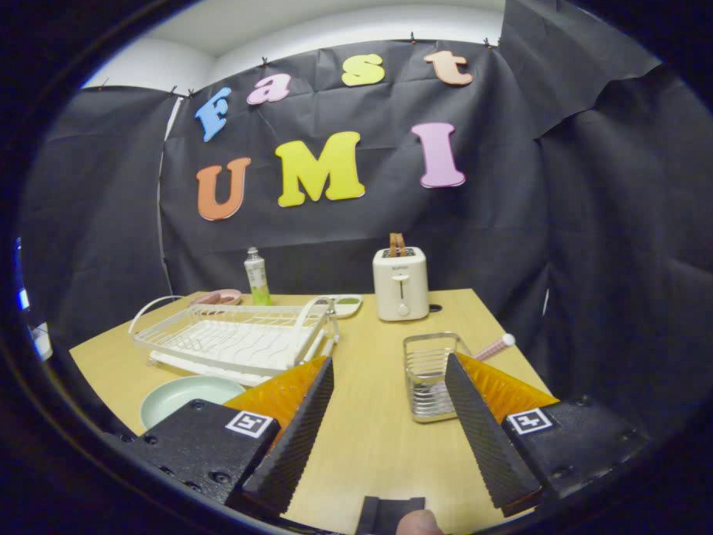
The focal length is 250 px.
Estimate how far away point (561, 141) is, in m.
0.607
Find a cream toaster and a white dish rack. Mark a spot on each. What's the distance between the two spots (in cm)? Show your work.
Cream toaster: at (401, 304), depth ≈ 55.6 cm
White dish rack: at (239, 343), depth ≈ 41.4 cm
Difference across the image ≈ 34.1 cm
Depth difference = 55.6 - 41.4 = 14.2 cm
Straight-line distance = √(difference across the image² + depth difference²) = √(34.1² + 14.2²) = 36.9 cm
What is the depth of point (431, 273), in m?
0.915
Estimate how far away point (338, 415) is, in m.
0.237
